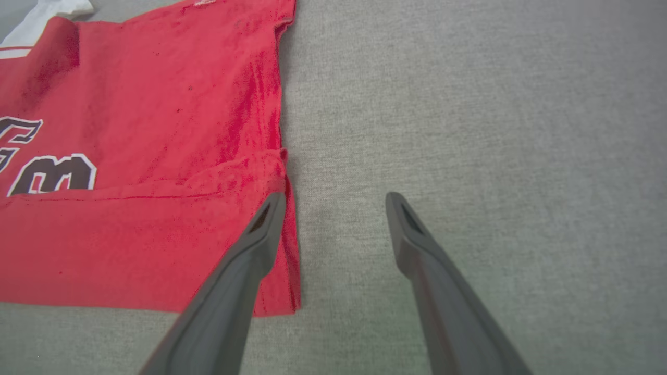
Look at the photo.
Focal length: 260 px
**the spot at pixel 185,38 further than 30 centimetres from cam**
No

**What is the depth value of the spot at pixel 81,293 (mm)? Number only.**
146

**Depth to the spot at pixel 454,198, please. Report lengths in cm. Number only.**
13.1

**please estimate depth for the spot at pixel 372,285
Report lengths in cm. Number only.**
12.7

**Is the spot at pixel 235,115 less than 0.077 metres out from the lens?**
No

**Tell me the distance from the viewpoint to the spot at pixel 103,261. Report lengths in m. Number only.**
0.147

